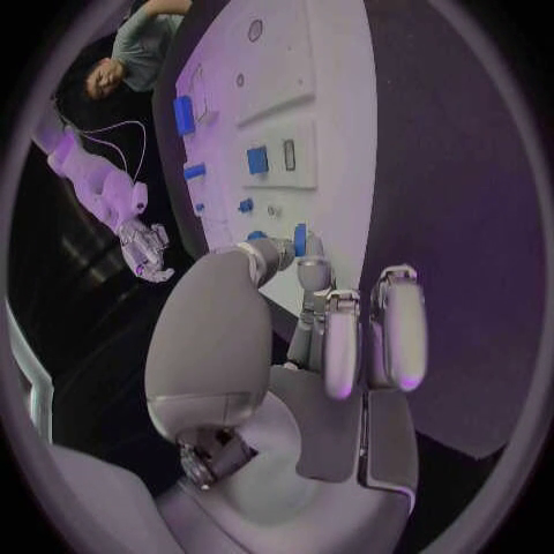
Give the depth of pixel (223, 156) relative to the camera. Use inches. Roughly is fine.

Approx. 8 inches

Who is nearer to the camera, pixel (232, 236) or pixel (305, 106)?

Pixel (305, 106)

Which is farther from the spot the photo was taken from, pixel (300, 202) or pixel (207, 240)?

Pixel (207, 240)

